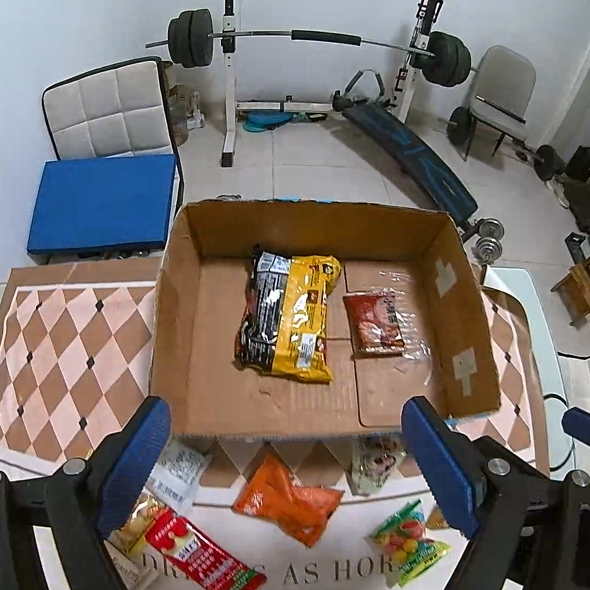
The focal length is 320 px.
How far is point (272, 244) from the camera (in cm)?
41.2
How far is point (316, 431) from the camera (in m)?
0.34
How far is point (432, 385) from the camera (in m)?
0.37
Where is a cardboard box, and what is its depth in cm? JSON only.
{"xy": [409, 250], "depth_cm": 42.7}
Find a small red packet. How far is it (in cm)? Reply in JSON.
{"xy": [180, 542], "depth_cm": 27.1}
